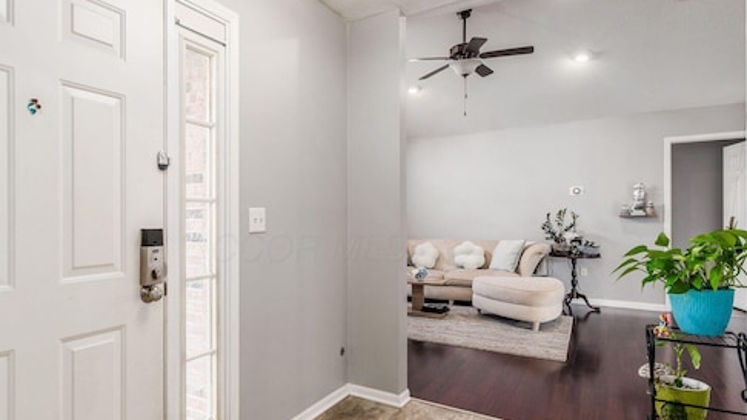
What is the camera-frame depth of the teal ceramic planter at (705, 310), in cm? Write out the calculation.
Edges: (670, 309), (732, 309)
True size across the line of sight ≈ 19.5 cm
Size in the image = 732 - 670 = 62 px
Focal length ≈ 460 px
Distance from the camera = focal length * true size / size in the image = 460 * 19.5 / 62 = 144.7 cm
